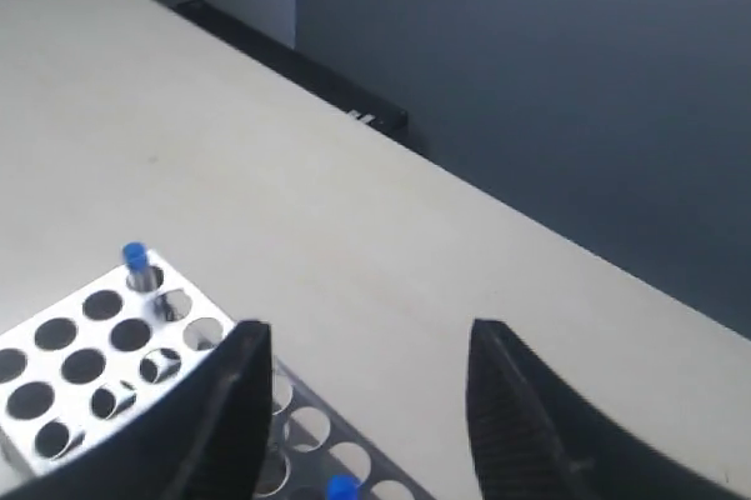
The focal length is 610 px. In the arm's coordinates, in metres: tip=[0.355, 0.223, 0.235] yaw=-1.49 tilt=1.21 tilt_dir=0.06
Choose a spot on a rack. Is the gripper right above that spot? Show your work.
Rack: at (79, 376)
Spot straight below the gripper: below the picture
Error right in the picture ≈ -0.130 m
Error up in the picture ≈ 0.102 m
Picture right, in the arm's axes = (cos(yaw), sin(yaw)) = (cos(-1.49), sin(-1.49)) = (0.081, -0.997)
Picture up, in the arm's axes = (-sin(yaw), cos(yaw)) = (0.997, 0.081)
Move = error right × picture right + error up × picture up = -0.130 × (0.081, -0.997) + 0.102 × (0.997, 0.081) = (0.091, 0.138) m
Goal = tip + move = (0.355, 0.223) + (0.091, 0.138) = (0.446, 0.361) m
Length of the move = √(0.091² + 0.138²) = 0.165 m
Lined up (within 0.02 m)? 0.165 ≥ 0.02, so no
